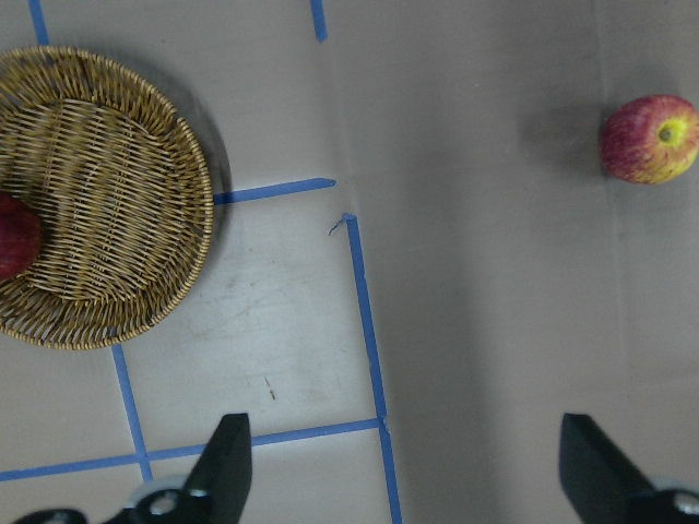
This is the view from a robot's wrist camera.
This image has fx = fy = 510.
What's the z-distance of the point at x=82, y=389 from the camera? Approx. 48.5 centimeters
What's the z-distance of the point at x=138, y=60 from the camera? Approx. 43.9 centimeters
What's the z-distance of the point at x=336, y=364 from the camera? Approx. 48.4 centimeters
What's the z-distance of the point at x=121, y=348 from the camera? Approx. 48.0 centimeters
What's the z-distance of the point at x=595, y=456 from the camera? Approx. 12.3 centimeters
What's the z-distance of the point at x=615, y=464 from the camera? Approx. 11.7 centimeters
